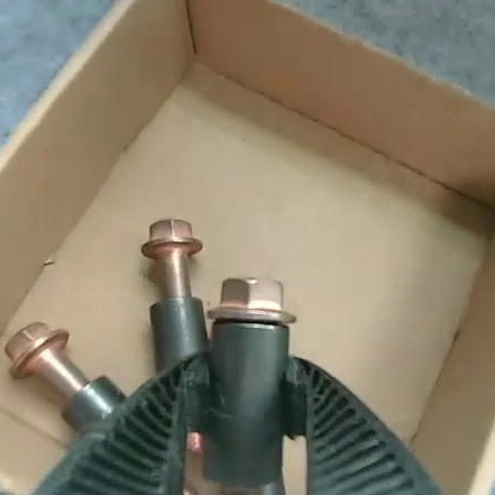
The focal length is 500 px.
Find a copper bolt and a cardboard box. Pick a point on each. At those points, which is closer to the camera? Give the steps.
Copper bolt: at (35, 348), depth ~ 15.9 cm
Cardboard box: at (414, 216), depth ~ 20.0 cm
Compare the depths: 15.9 < 20.0
Closer to the camera: copper bolt
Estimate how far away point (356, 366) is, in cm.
18.2
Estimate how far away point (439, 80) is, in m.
0.16
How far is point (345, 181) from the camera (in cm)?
20.2
